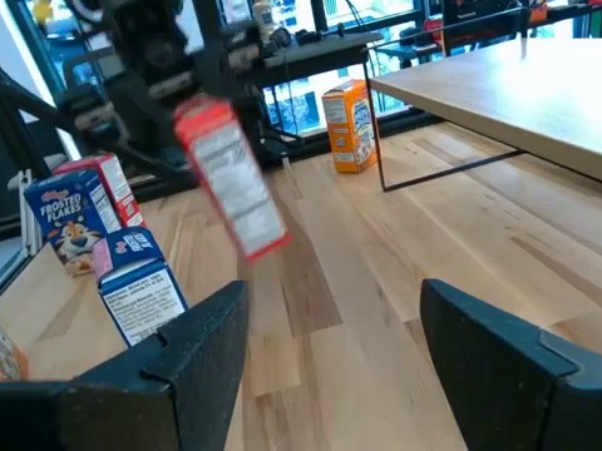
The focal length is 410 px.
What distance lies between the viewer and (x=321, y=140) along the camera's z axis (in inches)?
30.25

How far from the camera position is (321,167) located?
68.5cm

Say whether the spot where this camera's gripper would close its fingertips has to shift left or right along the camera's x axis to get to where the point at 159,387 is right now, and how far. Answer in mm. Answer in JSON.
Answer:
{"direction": "left", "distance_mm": 30}

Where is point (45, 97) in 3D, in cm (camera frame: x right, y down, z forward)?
(-204.1, -102.8, 322.8)

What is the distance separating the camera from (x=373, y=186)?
0.57 m

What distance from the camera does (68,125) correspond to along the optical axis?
33.6cm

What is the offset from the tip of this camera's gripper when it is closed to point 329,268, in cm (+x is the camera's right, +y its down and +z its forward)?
(1.8, 2.5, 30.4)

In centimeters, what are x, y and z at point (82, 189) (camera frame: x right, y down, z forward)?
(-25.9, -4.2, 48.0)

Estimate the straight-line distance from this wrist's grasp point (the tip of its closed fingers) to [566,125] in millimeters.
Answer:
184

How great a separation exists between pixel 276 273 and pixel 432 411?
217 millimetres

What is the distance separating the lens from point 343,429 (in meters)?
0.25

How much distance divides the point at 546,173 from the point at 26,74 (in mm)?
3666

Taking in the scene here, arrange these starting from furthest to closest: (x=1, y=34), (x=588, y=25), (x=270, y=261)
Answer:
(x=1, y=34)
(x=588, y=25)
(x=270, y=261)

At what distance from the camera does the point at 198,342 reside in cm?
7.1

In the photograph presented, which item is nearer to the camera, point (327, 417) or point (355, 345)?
point (327, 417)

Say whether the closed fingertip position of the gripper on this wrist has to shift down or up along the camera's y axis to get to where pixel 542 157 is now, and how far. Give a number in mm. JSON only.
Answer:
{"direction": "up", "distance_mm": 55}

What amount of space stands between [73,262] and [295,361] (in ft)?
1.17

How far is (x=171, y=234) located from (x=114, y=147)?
23.1 centimetres

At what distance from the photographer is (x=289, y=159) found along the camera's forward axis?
75.1 cm

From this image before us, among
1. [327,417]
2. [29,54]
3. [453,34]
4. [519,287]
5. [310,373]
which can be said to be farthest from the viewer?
[29,54]

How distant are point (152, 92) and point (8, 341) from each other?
0.848 feet

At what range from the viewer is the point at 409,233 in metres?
0.44

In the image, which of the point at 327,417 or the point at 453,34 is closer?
the point at 327,417

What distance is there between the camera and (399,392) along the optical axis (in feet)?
0.87

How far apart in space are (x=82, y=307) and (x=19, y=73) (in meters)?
3.40

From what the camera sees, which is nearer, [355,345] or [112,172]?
[355,345]

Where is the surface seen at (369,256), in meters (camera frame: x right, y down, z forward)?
(0.070, 0.031, 0.417)
